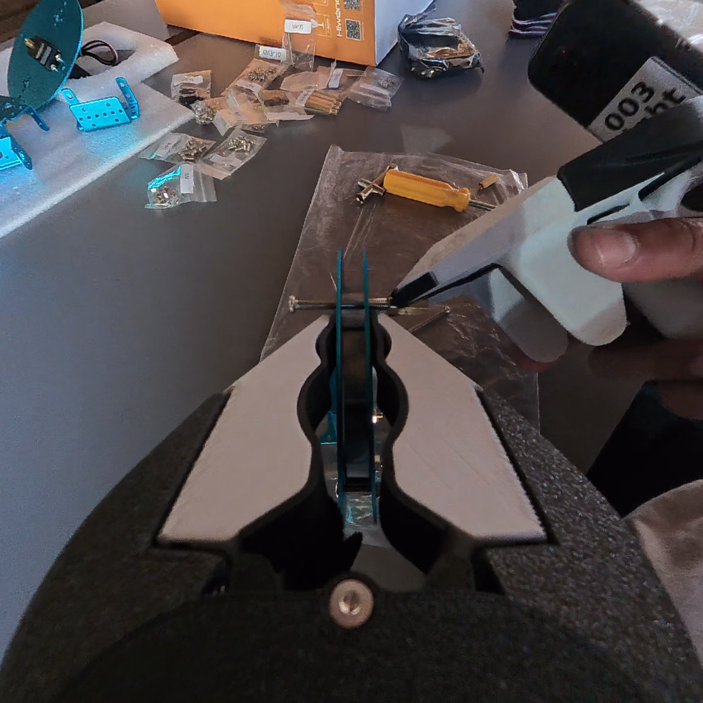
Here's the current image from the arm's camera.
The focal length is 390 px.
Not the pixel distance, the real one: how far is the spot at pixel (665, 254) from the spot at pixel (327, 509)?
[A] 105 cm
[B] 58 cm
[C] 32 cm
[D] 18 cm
[D]
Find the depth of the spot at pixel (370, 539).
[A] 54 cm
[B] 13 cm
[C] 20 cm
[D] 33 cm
[C]
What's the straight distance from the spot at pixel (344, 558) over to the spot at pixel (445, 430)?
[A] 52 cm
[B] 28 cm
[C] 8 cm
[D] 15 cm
[D]
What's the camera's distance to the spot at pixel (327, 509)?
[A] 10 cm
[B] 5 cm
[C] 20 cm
[C]
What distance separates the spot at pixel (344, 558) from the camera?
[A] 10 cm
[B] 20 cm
[B]
